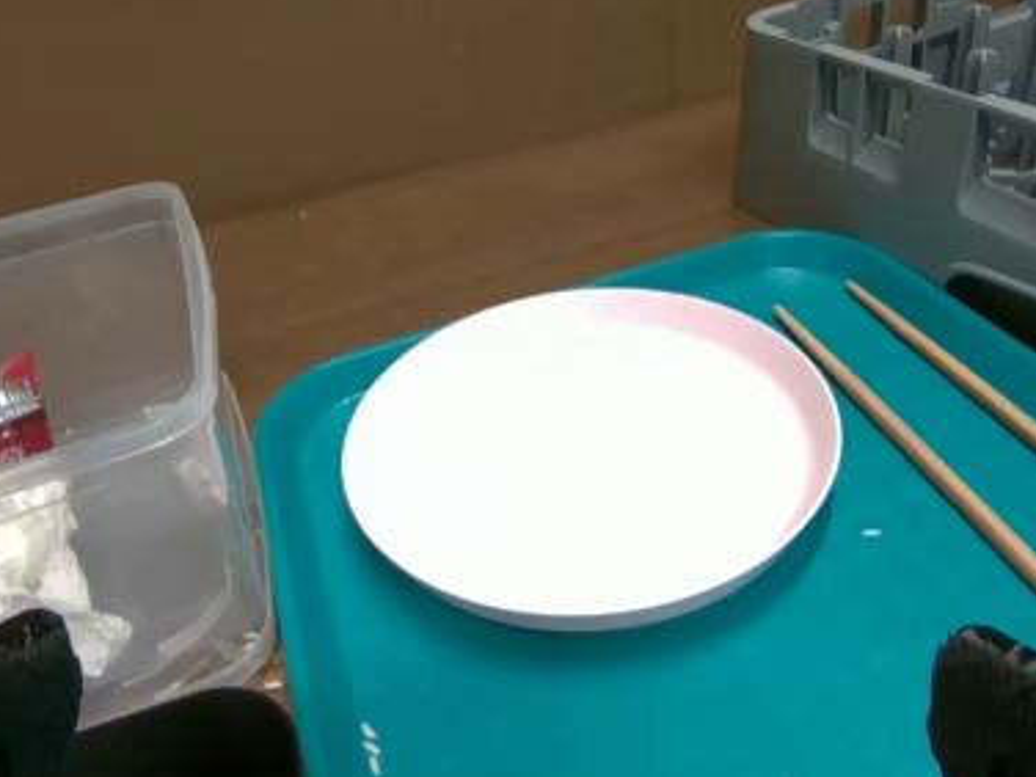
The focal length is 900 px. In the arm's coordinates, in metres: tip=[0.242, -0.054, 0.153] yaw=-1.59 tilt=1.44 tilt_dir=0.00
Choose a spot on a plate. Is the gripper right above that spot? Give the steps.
Plate: at (596, 442)
Spot straight below the gripper: below the picture
Offset right in the picture ~ 0.016 m
Offset up in the picture ~ 0.208 m
Picture right, in the arm's axes = (cos(yaw), sin(yaw)) = (cos(-1.59), sin(-1.59)) = (-0.019, -1.000)
Picture up, in the arm's axes = (-sin(yaw), cos(yaw)) = (1.000, -0.019)
Move = offset right * picture right + offset up * picture up = 0.016 * (-0.019, -1.000) + 0.208 * (1.000, -0.019) = (0.208, -0.020) m
Goal = tip + move = (0.242, -0.054) + (0.208, -0.020) = (0.450, -0.074) m
Length of the move = sqrt(0.208**2 + (-0.020)**2) = 0.209 m
Lined up (within 0.02 m)? 0.209 >= 0.02, so no
